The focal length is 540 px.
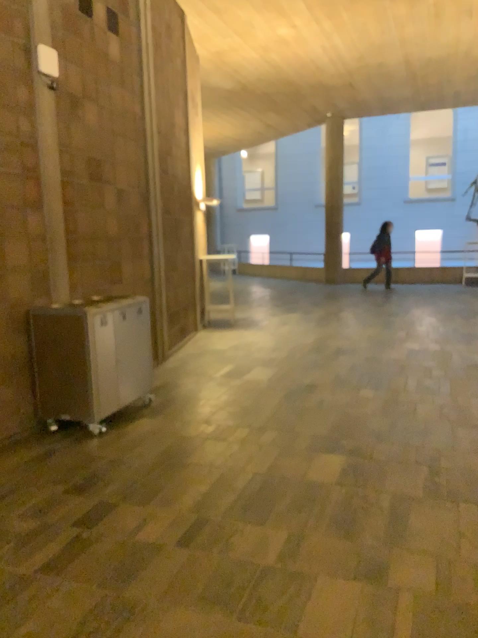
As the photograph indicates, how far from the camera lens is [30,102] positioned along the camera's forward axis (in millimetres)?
4258

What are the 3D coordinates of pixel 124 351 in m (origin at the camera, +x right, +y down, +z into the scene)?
(-0.99, 0.34, 4.69)

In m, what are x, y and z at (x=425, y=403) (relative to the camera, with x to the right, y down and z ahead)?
(1.64, 0.80, 4.68)

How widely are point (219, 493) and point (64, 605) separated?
112cm

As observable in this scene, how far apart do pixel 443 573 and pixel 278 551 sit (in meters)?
0.75

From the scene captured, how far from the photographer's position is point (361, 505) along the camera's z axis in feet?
9.91

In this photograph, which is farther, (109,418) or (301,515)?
(109,418)

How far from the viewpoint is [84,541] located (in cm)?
275

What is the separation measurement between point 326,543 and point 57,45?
429 centimetres

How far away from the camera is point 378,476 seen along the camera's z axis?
3377 mm

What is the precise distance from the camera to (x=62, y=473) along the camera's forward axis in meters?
3.54

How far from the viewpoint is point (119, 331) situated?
181 inches

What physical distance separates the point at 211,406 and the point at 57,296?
5.37 feet

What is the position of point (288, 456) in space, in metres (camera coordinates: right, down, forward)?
(0.35, 1.00, 3.71)

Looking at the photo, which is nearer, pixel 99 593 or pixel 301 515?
pixel 99 593

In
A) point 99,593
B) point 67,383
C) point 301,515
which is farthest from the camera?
point 67,383

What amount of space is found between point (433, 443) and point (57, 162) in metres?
3.72

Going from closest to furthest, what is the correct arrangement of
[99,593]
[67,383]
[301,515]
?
[99,593] → [301,515] → [67,383]

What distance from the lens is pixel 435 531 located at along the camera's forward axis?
276cm

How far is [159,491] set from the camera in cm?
326

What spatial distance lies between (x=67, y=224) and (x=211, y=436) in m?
2.22

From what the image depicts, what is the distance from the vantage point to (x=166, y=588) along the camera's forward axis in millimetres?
2359
